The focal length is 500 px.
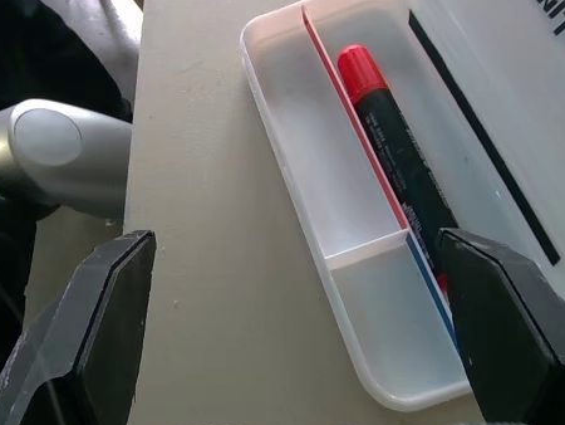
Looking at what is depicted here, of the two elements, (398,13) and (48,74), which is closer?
(398,13)

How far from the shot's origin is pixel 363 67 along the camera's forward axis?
0.753 feet

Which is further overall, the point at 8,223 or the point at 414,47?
the point at 8,223

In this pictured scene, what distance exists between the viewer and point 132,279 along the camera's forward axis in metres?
0.099

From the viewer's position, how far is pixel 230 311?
0.681 feet

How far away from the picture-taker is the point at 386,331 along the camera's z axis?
0.196 metres

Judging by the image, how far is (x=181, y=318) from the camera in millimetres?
209

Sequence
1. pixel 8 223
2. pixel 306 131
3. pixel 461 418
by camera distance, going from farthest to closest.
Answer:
pixel 8 223 → pixel 306 131 → pixel 461 418

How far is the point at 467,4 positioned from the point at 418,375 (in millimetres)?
151

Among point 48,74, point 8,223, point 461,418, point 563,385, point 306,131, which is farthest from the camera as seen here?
point 48,74

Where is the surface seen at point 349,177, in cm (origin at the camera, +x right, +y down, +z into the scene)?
(3.0, -1.5, 22.3)

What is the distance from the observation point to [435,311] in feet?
0.646

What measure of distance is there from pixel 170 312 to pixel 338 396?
78 mm

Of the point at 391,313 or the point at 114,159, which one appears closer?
the point at 391,313

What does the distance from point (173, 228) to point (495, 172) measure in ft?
0.463

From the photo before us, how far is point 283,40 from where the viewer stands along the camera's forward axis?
0.857ft

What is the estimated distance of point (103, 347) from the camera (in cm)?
8.1

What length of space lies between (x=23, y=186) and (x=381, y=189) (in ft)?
0.998

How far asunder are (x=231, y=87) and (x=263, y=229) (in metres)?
0.081

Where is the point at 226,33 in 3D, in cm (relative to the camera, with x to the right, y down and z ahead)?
(-3.1, -9.7, 26.9)

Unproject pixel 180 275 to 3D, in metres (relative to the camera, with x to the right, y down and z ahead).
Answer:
(-0.045, 0.028, 0.217)

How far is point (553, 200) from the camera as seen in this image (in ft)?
0.602

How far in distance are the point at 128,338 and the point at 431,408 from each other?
135 millimetres
